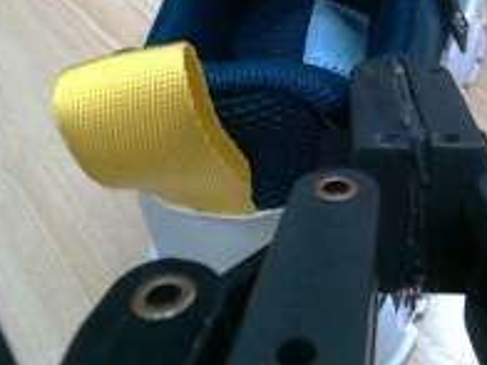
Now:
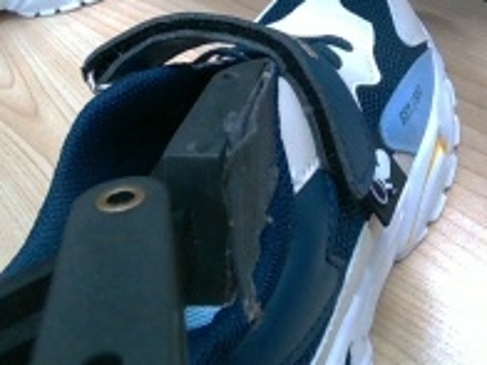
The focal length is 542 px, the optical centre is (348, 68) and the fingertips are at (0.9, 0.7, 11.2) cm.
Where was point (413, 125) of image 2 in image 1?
out of view
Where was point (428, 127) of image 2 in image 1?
[471, 1]
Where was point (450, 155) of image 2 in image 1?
[482, 37]
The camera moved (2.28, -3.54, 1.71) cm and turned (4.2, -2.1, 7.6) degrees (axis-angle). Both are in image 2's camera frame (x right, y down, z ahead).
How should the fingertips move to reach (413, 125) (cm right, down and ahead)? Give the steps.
Same point in image 1: out of view, so can't triangulate
Depth by eye ≈ 17.3 cm
Right of the camera = (x - centre x) × depth / focal length = (413 - 348) × 17.3 / 542 = 2.1 cm
Down from the camera = (y - centre y) × depth / focal length = (125 - 68) × 17.3 / 542 = 1.8 cm
Offset = (right, down, depth) - fingertips = (2.1, 1.8, 17.3) - (0.9, 0.7, 11.2) = (1.2, 1.1, 6.1) cm
Between the fingers? no
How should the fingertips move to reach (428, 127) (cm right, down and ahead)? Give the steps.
Same point in image 1: (471, 1)
Lens distortion: small
Corrected for the turn = (471, 1) rotated by (-4.2, 2.1, -7.6) degrees = (484, 24)
Parallax in y = 24 - 127 = -103 px
Pixels from centre = 24 - 68 = -44 px
Depth = (focal length × move down - pixels from centre × move ahead) / parallax = (542 × (-3.54) - (-44) × 1.71) / (-103) = (-1918.68 - (-75.24)) / (-103) = -1843.44 / (-103) = 17.9 cm
Right of the camera = (x - centre x) × depth / focal length = (428 - 348) × 17.9 / 542 = 2.6 cm
Down from the camera = (y - centre y) × depth / focal length = (127 - 68) × 17.9 / 542 = 1.9 cm
Offset = (right, down, depth) - fingertips = (2.6, 1.9, 17.9) - (0.9, 0.7, 11.2) = (1.7, 1.2, 6.7) cm
Between the fingers? no
